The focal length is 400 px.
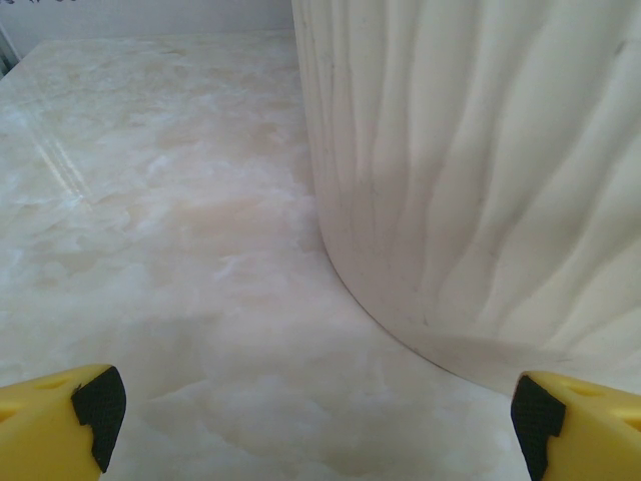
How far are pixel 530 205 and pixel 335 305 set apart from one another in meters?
0.11

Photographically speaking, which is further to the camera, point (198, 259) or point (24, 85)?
point (24, 85)

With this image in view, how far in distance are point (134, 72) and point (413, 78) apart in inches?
13.47

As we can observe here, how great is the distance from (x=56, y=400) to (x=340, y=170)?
0.09 metres

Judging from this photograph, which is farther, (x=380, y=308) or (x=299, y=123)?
(x=299, y=123)

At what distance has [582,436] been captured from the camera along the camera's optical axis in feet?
0.23

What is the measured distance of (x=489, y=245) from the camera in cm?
10.0

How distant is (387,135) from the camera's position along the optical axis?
0.10 metres

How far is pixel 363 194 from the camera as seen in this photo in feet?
0.39

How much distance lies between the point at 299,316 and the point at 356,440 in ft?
0.19

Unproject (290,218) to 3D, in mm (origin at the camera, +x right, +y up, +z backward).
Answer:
(-13, 14, -221)

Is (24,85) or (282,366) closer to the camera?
(282,366)

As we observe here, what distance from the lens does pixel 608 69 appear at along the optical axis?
0.198ft

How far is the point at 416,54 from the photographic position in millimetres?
77

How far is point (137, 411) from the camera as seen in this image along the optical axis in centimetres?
15.4

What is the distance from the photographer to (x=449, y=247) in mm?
108

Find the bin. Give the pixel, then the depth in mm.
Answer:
[456,170], 89 mm

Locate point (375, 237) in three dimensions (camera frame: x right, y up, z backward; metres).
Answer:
(0.020, 0.002, -0.130)
